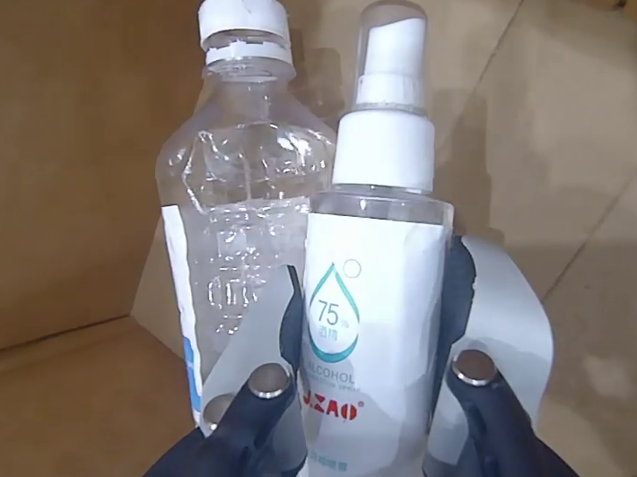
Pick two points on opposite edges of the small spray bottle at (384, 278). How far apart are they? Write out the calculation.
Real size ≈ 3.4 cm
Edges: (305, 270), (441, 285)
Size in the image = sqrt((441 - 305)^2 + (285 - 270)^2) = 137 px
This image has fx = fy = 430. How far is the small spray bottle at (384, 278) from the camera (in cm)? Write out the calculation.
Distance = focal length * real size / size in the image = 430 * 3.4 / 137 = 10.7 cm
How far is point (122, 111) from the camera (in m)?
0.17
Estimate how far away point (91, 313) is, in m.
0.22
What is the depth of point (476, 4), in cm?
14.5
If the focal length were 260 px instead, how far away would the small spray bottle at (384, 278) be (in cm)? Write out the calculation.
Distance = focal length * real size / size in the image = 260 * 3.4 / 137 = 6.5 cm
